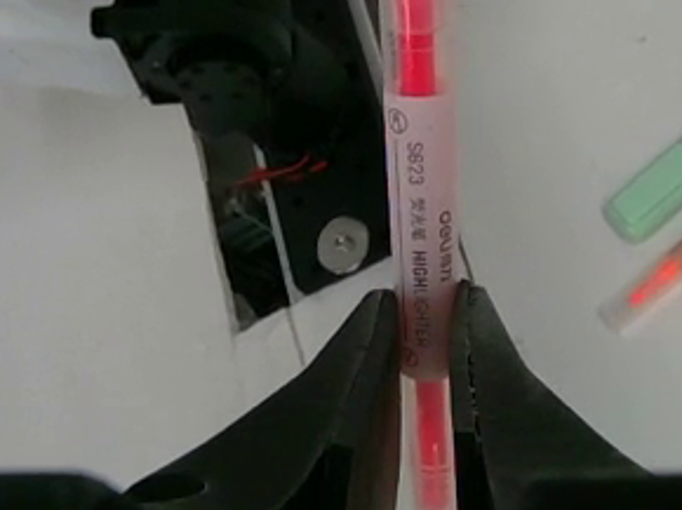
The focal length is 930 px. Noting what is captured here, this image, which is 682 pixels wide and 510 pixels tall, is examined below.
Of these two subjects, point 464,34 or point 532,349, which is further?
point 464,34

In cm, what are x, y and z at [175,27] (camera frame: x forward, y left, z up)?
(37.2, 6.5, 9.0)

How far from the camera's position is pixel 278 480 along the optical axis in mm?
77

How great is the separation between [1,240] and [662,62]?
1.392 ft

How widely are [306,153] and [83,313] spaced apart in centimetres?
17.2

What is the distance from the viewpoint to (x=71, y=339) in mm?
561

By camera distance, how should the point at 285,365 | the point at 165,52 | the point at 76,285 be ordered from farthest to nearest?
the point at 76,285
the point at 285,365
the point at 165,52

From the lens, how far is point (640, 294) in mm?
386

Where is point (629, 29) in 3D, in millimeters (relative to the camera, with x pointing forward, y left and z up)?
(419, -135, 106)

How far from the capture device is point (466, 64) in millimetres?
463

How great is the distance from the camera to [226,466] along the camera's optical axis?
82 millimetres

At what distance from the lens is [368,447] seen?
0.086m

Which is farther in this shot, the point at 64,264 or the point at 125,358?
the point at 64,264

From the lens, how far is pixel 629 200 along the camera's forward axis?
38.5cm

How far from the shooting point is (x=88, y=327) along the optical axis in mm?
556

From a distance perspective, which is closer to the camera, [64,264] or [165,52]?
[165,52]

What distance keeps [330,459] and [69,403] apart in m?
0.493

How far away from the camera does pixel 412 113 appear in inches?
4.87

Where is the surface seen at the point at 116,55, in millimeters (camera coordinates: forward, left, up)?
(387, 90, 82)

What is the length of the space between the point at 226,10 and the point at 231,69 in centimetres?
2.5

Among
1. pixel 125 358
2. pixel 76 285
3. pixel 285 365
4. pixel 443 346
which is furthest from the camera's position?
pixel 76 285

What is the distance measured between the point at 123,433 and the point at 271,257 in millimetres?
124

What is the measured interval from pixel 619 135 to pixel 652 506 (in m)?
0.399
